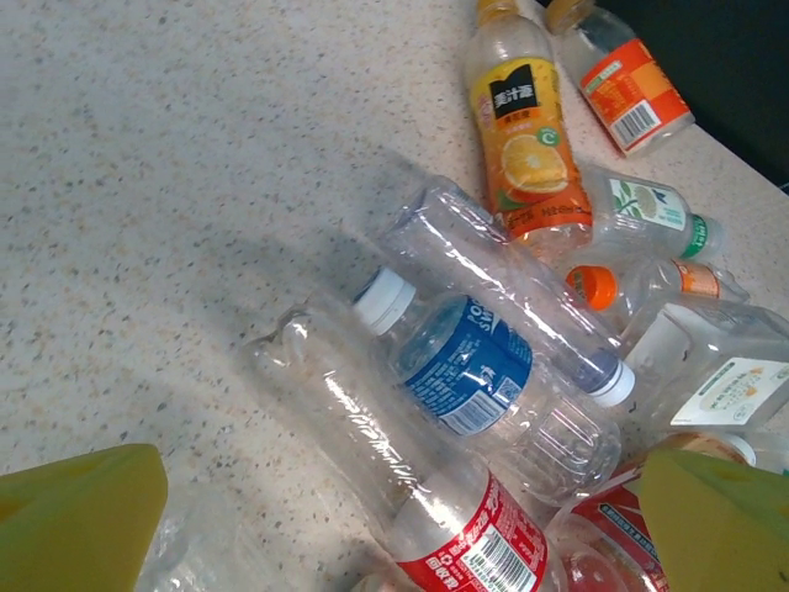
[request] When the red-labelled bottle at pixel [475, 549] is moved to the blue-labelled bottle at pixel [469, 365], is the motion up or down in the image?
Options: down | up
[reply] up
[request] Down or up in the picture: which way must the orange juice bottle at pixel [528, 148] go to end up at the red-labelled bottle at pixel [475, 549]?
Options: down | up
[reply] down
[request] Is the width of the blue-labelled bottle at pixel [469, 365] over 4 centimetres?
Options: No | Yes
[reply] Yes
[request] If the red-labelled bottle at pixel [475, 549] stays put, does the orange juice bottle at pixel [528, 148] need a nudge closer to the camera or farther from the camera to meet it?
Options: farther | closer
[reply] closer
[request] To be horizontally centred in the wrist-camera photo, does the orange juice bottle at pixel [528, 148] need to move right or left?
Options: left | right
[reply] left
